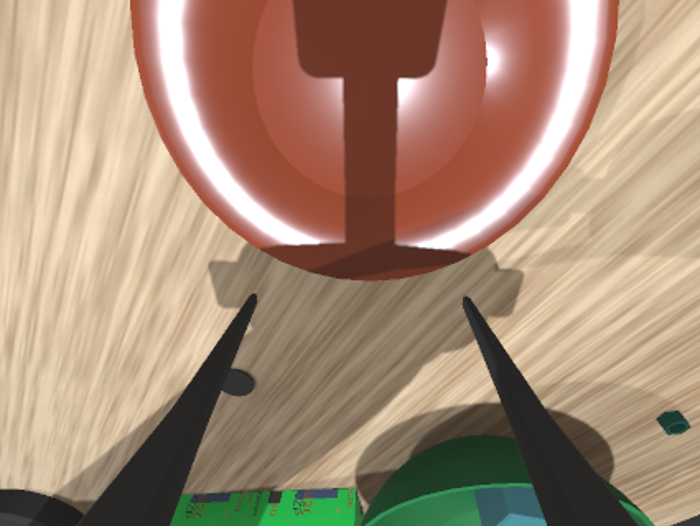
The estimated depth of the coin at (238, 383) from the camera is 21 cm.
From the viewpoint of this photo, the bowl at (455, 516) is 26 cm away.
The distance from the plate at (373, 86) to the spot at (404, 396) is 17 cm.
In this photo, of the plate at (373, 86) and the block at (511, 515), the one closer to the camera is the plate.
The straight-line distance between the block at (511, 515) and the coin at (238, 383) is 18 cm.
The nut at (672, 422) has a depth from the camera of 20 cm.
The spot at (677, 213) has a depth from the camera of 14 cm.
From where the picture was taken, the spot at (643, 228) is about 14 cm away.
